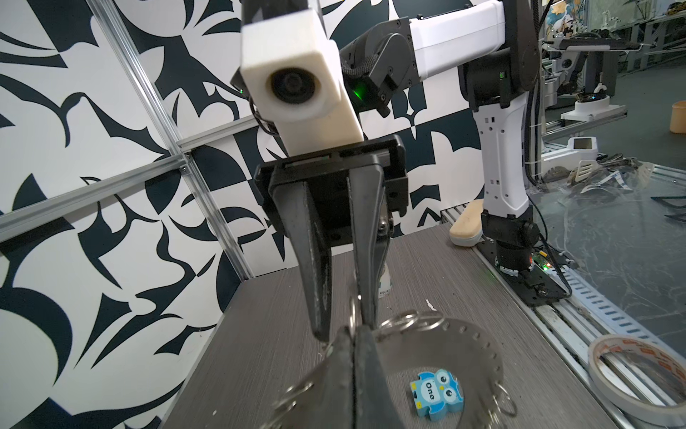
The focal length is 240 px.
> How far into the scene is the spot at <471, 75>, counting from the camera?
around 37.2 centimetres
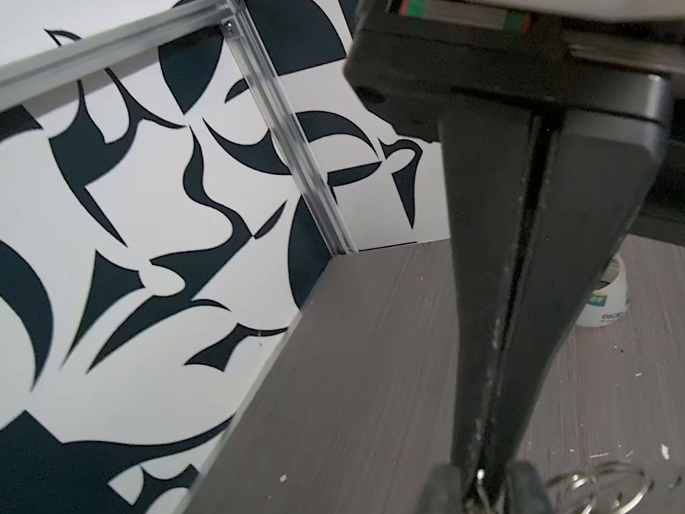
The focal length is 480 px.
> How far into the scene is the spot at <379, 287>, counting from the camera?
around 77.2 centimetres
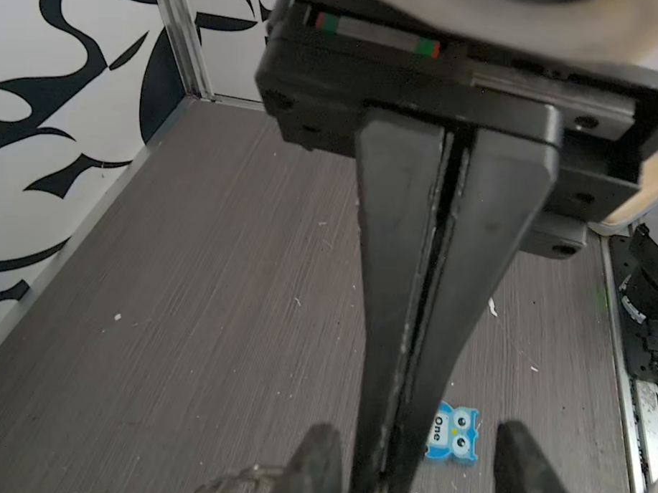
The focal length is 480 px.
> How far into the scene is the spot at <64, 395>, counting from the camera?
around 59.8 centimetres
